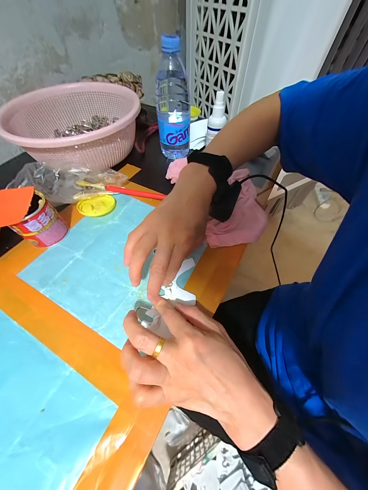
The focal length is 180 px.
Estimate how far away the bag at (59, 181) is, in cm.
35.2
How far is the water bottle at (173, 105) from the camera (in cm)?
37.9
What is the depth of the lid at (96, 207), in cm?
34.9
